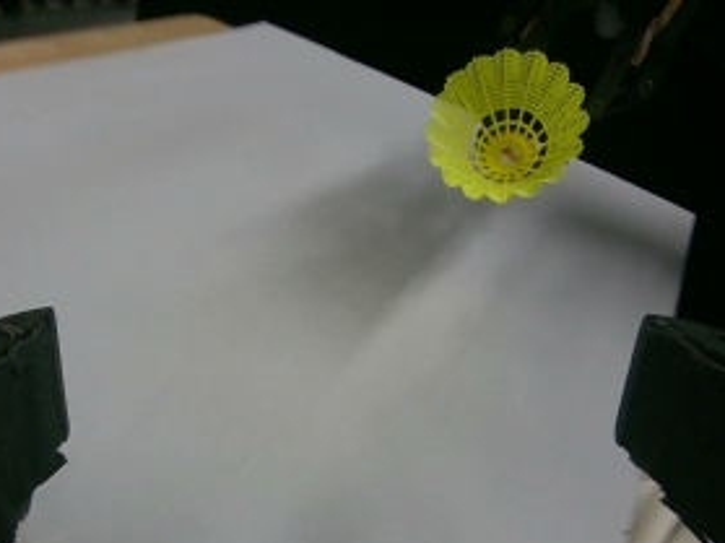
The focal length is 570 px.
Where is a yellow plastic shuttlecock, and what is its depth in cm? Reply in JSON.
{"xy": [508, 120], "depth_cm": 25.5}
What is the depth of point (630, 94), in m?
0.274
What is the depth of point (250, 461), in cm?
22.9
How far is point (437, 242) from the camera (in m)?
0.387
